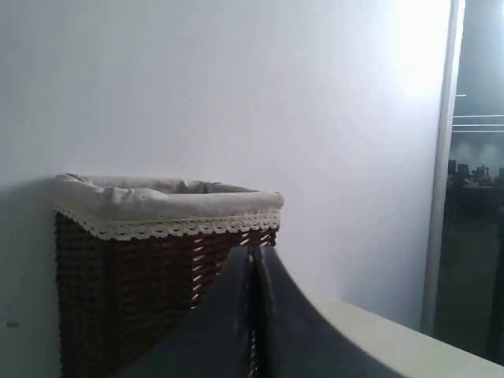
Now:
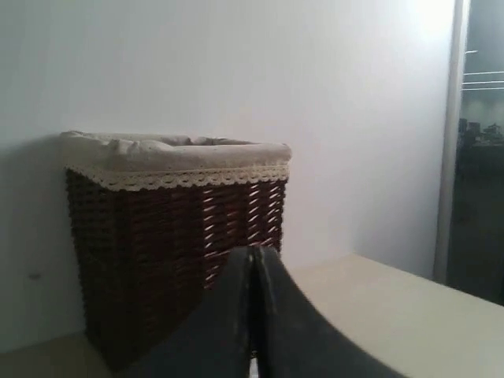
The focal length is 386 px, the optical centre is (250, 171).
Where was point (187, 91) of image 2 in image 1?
[182, 135]
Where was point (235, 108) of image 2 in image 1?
[228, 151]
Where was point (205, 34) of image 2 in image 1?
[202, 80]
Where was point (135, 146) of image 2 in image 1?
[129, 195]
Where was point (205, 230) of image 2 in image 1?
[193, 280]
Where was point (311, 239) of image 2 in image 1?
[301, 283]
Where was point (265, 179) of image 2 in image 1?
[256, 228]
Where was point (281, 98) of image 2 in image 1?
[274, 142]
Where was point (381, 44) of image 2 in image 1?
[371, 92]
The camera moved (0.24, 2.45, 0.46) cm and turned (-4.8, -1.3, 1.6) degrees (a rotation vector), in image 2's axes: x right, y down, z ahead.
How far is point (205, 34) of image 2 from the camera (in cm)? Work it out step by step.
Same point in image 1: (202, 80)
Lens distortion: small
Without the rotation = (202, 80) rotated by (4.8, 1.3, -1.6) degrees = (207, 47)
Disparity in y = 47 - 34 = 13 px
Pixels from centre = 47 - 171 = -124 px
Depth = (focal length * move down - pixels from centre * move ahead) / disparity = (386 * 2.45 - (-124) * 0.46) / 13 = (945.7 - (-57.04)) / 13 = 1002.74 / 13 = 77.1 cm
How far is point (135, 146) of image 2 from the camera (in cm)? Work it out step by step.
Same point in image 1: (129, 195)
Lens distortion: small
Without the rotation = (129, 195) rotated by (4.8, 1.3, -1.6) degrees = (139, 166)
Disparity in y = 166 - 146 = 20 px
Pixels from centre = 166 - 171 = -5 px
Depth = (focal length * move down - pixels from centre * move ahead) / disparity = (386 * 2.45 - (-5) * 0.46) / 20 = (945.7 - (-2.3)) / 20 = 948 / 20 = 47.4 cm
